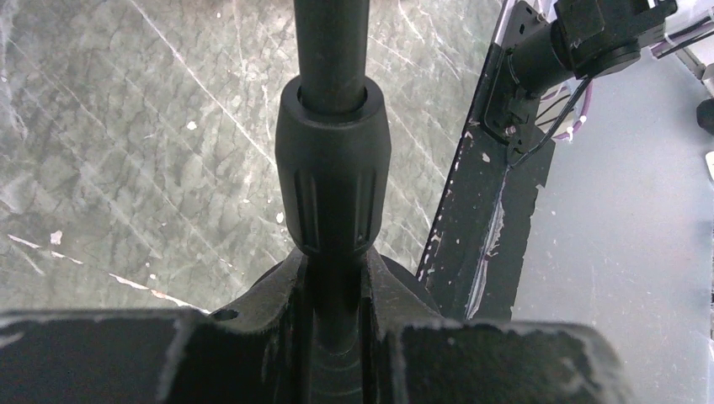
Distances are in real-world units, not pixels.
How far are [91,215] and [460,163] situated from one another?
31.7cm

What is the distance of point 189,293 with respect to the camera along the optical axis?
0.823 feet

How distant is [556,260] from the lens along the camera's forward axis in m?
0.409

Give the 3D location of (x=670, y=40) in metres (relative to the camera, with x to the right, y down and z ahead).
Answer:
(0.511, -0.265, 0.584)

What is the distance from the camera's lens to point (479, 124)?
39.4cm

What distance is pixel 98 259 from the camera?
232 mm

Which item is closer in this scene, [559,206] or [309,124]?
[309,124]

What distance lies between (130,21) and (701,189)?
2.660 feet

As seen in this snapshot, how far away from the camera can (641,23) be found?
0.295m

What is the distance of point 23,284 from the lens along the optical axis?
0.704 ft

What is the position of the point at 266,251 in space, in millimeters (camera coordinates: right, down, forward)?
(-68, 36, 278)

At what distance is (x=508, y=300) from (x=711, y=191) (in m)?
0.518

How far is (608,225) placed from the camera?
0.464 meters

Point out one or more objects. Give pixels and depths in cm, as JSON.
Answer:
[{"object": "ribbed collar", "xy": [331, 168], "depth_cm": 8.3}]

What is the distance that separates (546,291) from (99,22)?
1.544ft

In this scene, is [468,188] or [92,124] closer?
[92,124]

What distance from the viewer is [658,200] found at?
20.83 inches

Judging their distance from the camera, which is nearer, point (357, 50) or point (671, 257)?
point (357, 50)
